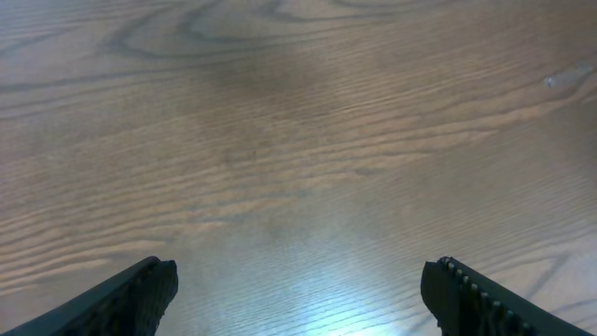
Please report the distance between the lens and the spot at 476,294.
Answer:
~0.073 m
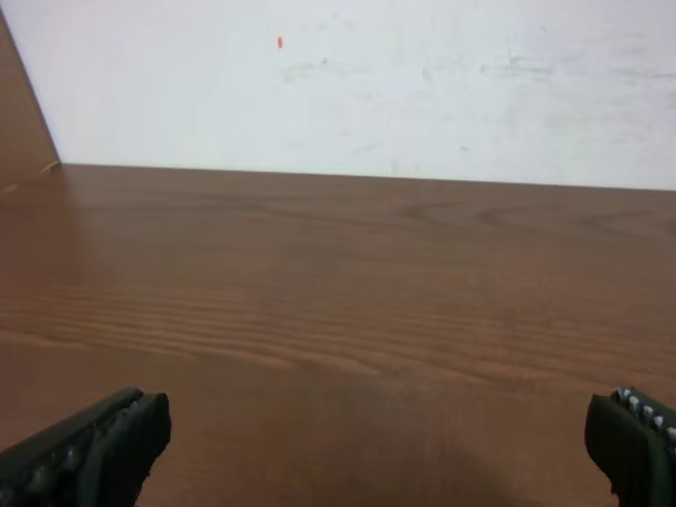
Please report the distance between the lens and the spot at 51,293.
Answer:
~0.429 m
